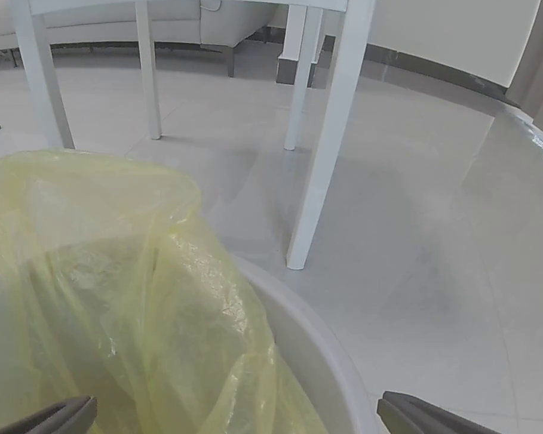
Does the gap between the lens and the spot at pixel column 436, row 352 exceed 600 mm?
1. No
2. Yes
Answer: 1
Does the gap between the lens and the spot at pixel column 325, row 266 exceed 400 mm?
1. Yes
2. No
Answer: 1
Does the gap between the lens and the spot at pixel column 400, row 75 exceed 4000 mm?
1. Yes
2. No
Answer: 2
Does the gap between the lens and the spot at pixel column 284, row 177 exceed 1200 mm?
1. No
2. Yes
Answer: 1
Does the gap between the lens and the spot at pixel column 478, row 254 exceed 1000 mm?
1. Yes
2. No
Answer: 2
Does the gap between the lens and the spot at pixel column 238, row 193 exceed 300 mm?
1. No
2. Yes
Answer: 2
